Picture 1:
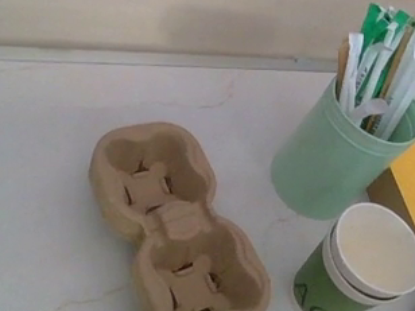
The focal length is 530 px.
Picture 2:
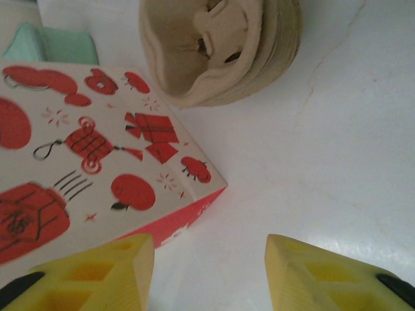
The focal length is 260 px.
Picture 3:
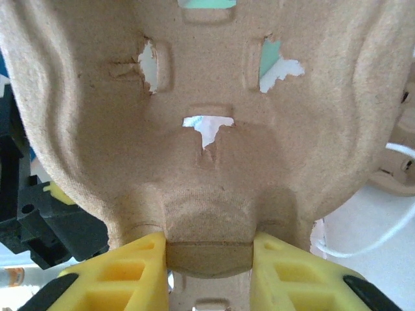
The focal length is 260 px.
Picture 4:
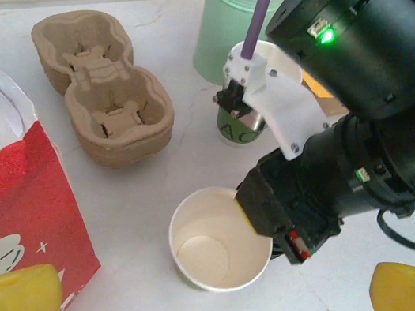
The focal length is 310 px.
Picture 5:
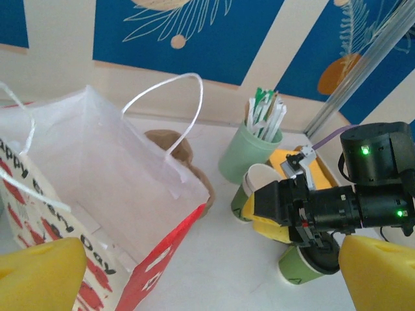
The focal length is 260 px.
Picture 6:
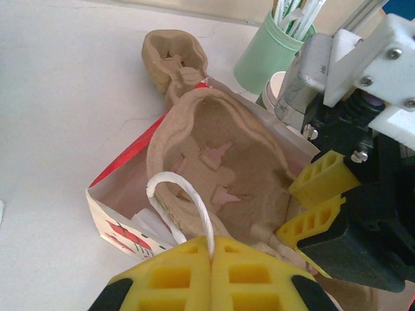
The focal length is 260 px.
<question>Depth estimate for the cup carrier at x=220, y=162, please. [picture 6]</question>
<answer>21.4 centimeters</answer>
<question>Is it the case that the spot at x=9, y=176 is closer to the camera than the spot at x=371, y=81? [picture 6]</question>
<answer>No</answer>
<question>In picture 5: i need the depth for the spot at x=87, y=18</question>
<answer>53.0 centimeters</answer>
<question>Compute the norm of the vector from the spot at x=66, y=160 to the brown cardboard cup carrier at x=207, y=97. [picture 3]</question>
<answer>6.1 centimeters</answer>
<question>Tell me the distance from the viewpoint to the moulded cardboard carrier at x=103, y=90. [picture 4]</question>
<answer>36.2 centimeters</answer>
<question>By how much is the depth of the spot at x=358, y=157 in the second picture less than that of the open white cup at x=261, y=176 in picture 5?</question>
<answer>33.9 centimeters</answer>
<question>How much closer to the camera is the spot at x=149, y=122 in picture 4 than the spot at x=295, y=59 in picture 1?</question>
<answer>41.8 centimeters</answer>
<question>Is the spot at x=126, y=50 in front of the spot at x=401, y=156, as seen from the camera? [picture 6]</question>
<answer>No</answer>
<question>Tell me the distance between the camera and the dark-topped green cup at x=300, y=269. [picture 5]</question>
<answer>46.8 centimeters</answer>
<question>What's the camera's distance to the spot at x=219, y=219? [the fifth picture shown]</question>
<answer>57.1 centimeters</answer>
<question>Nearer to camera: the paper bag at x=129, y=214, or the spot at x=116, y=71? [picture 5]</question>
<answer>The paper bag at x=129, y=214</answer>
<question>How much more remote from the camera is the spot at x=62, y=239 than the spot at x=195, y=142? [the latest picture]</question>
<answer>12.6 centimeters</answer>
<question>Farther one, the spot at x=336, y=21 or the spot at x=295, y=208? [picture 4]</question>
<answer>The spot at x=295, y=208</answer>
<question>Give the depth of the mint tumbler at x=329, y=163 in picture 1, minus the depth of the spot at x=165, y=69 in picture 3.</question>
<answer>44.2 centimeters</answer>
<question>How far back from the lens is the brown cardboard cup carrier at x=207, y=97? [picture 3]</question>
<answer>11.0 centimeters</answer>
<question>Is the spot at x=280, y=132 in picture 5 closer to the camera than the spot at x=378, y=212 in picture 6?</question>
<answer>No</answer>
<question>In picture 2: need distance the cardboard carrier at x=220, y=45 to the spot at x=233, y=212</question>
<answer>17.6 centimeters</answer>
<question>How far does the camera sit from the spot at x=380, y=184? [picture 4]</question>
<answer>15.6 centimeters</answer>
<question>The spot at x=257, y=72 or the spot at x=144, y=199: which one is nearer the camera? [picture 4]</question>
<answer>The spot at x=257, y=72</answer>
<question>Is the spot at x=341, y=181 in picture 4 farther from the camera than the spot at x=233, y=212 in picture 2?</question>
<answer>No</answer>
